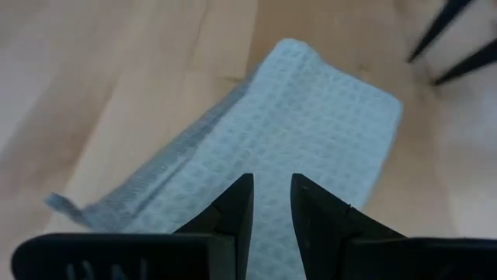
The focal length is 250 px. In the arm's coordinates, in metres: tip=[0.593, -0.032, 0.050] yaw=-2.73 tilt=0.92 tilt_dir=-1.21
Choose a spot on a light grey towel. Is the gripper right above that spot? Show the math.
Light grey towel: at (306, 121)
Going straight down, the gripper lands at: (267, 206)
Error right in the picture ≈ 0.027 m
Error up in the picture ≈ 0.054 m
Picture right, in the arm's axes = (cos(yaw), sin(yaw)) = (cos(-2.73), sin(-2.73)) = (-0.916, -0.400)
Picture up, in the arm's axes = (-sin(yaw), cos(yaw)) = (0.400, -0.916)
Move = error right × picture right + error up × picture up = 0.027 × (-0.916, -0.400) + 0.054 × (0.400, -0.916) = (-0.003, -0.060) m
Goal = tip + move = (0.593, -0.032) + (-0.003, -0.060) = (0.590, -0.092) m
Length of the move = √((-0.003)² + (-0.060)²) = 0.060 m
Lined up (within 0.02 m)? 0.060 ≥ 0.02, so no
